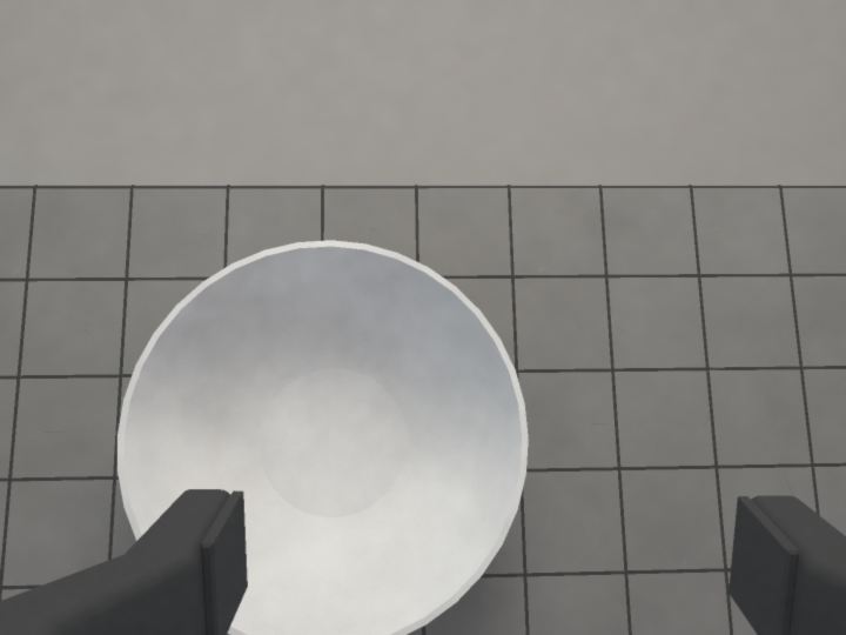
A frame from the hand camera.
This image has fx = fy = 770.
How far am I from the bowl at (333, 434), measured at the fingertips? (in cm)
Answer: 28.5
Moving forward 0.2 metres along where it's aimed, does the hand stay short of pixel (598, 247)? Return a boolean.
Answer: True
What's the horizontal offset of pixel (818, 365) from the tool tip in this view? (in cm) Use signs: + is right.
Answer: +20.8
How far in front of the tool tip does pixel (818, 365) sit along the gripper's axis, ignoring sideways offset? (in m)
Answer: 0.301
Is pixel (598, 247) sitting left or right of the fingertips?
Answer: right
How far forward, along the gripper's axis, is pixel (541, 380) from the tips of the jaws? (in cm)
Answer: 28.8
